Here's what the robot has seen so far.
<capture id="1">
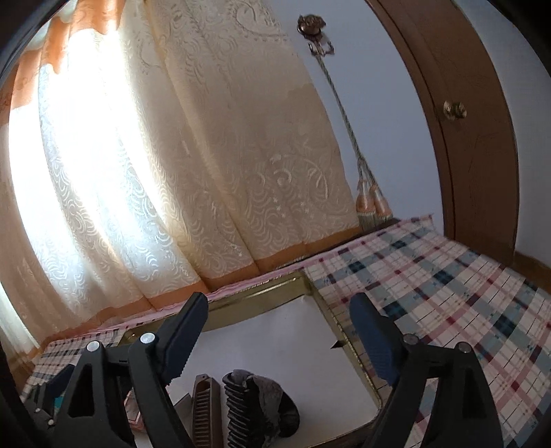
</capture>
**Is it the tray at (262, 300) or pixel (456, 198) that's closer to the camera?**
It's the tray at (262, 300).

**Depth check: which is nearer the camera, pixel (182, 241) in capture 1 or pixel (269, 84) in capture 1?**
Pixel (269, 84) in capture 1 is closer.

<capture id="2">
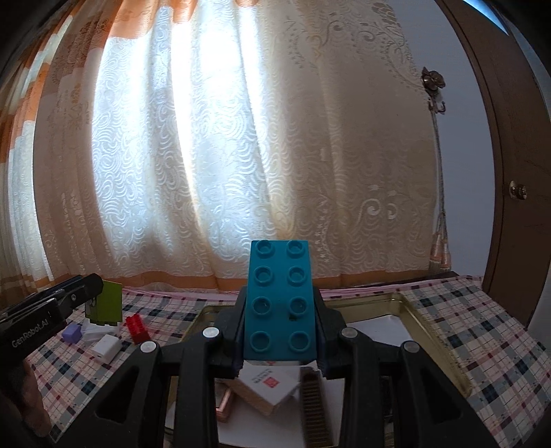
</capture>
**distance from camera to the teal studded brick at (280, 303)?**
About 9.2 cm from the camera.

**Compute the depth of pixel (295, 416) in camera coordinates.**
That's 14.8 cm.

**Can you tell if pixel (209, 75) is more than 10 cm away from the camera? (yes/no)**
Yes.

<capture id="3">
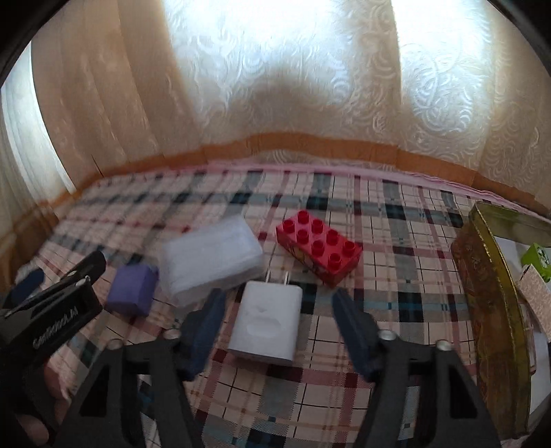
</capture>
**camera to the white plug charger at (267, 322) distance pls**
Somewhere near 11.2 cm.

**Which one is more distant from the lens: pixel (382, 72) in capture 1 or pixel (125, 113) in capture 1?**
I think pixel (382, 72) in capture 1.

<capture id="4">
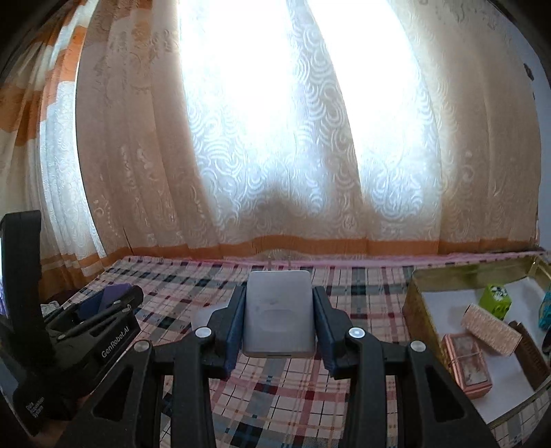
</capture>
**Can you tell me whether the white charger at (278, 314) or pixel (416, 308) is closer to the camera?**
I'd say the white charger at (278, 314).

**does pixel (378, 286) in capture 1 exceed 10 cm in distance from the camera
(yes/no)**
Yes.

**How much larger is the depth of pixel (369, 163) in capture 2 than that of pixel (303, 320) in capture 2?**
Roughly 22.5 cm farther from the camera.

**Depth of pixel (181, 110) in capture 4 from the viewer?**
28.9 cm, roughly.

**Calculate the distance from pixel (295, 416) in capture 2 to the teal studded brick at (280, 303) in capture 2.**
Best guess: 15.2 cm.

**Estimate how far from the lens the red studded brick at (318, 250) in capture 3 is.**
About 14.4 cm.

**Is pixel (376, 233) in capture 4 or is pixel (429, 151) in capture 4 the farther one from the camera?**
Looks like pixel (376, 233) in capture 4.

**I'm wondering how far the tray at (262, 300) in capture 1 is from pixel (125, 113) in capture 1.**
approx 40.4 cm

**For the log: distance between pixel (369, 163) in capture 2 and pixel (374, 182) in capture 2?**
It's about 3.4 cm.

